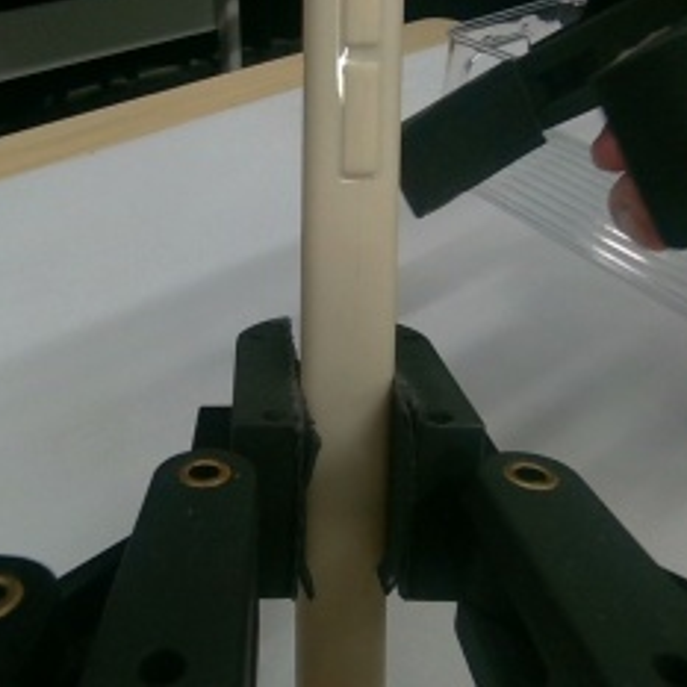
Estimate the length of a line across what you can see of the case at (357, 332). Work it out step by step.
Actual size: about 1.2 cm
Edge pixels: (302, 332), (393, 333)
Apparent size = sqrt((393 - 302)^2 + (333 - 332)^2) = 91 px
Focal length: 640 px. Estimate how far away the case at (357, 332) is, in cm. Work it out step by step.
Depth = focal length * actual size / apparent size = 640 * 1.2 / 91 = 8.4 cm
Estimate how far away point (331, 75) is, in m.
0.081
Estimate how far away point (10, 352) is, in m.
0.263
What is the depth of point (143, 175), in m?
0.361
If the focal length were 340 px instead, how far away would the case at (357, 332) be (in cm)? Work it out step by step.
Depth = focal length * actual size / apparent size = 340 * 1.2 / 91 = 4.5 cm
